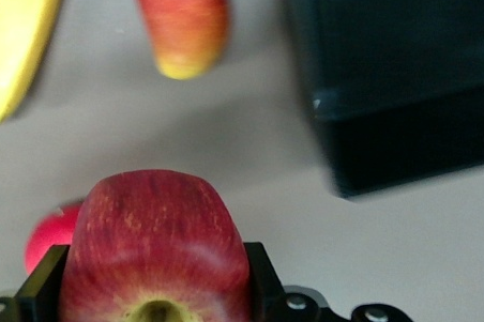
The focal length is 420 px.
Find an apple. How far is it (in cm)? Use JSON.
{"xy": [155, 280], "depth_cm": 12.2}
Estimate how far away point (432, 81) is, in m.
0.333
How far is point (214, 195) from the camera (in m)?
0.159
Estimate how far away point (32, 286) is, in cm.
12.5
